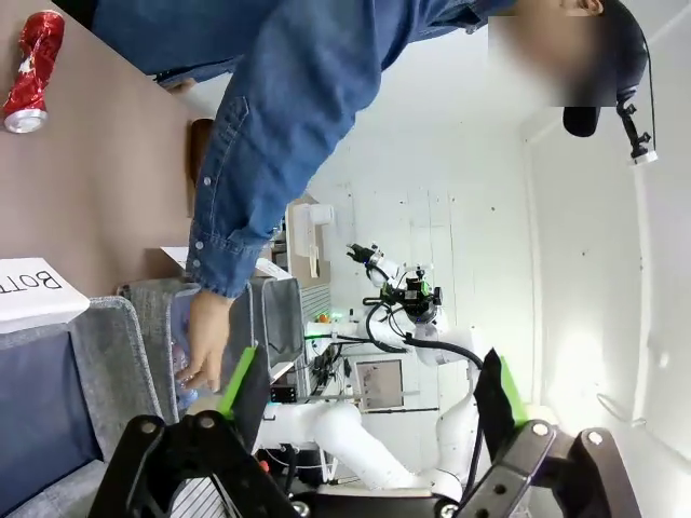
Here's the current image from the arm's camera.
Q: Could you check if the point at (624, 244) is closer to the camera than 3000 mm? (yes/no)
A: Yes.
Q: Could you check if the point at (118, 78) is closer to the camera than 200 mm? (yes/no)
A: No.
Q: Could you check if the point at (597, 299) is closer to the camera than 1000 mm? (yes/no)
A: No.
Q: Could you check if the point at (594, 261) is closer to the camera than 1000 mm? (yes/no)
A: No.
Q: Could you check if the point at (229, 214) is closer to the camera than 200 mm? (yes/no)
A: No.
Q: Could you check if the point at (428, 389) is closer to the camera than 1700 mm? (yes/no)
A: No.
